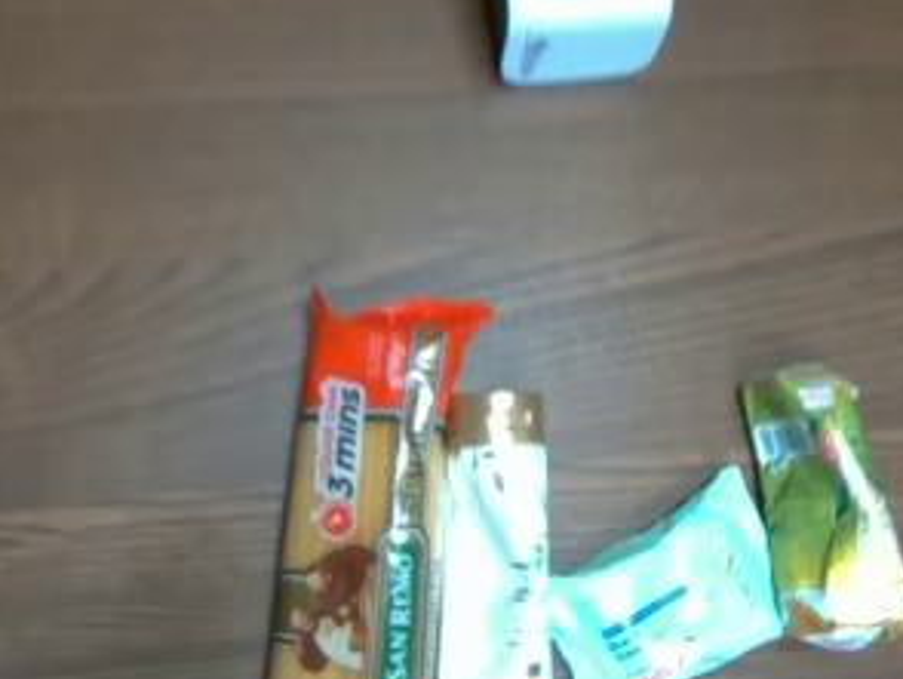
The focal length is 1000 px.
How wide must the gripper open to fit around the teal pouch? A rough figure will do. 71 millimeters
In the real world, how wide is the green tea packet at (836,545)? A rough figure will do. 56 millimeters
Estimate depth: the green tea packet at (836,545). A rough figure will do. 478 millimeters
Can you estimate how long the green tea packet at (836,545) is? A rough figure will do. 134 millimeters
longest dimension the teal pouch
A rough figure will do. 117 millimeters
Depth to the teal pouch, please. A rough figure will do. 482 millimeters
